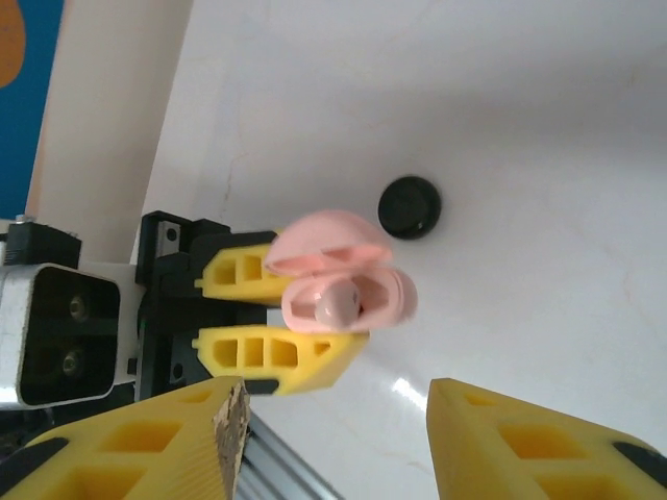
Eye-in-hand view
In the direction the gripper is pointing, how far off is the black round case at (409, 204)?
It's 214mm.
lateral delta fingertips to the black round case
It comes to 53mm right.
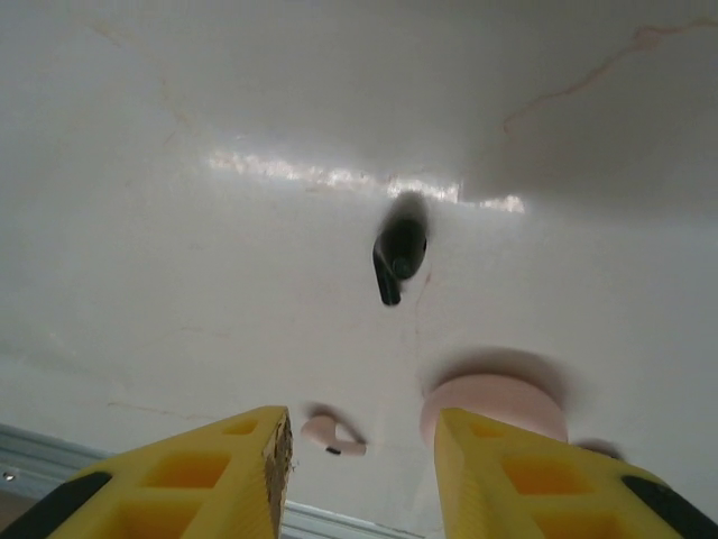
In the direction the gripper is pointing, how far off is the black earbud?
It's 33mm.
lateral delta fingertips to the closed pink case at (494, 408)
It comes to 42mm right.
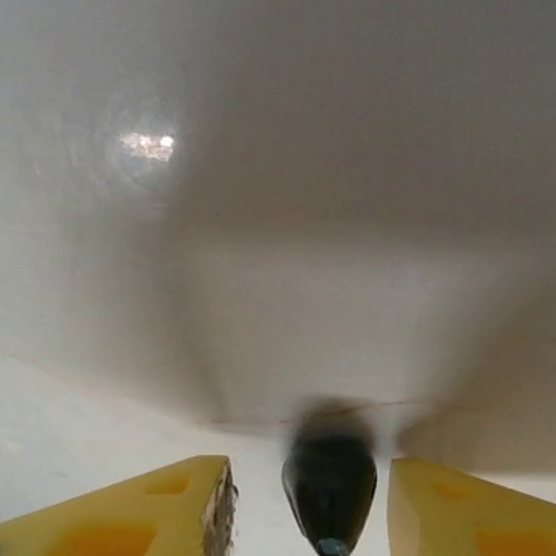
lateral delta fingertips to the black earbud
It comes to 3mm right.
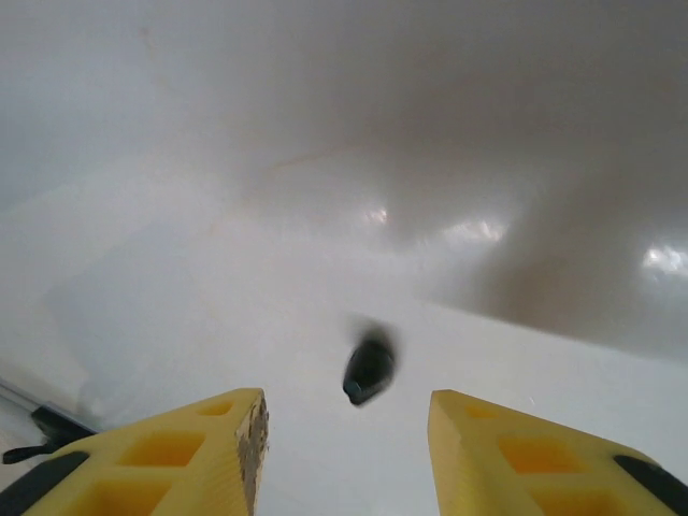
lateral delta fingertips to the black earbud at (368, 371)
It comes to 6mm right.
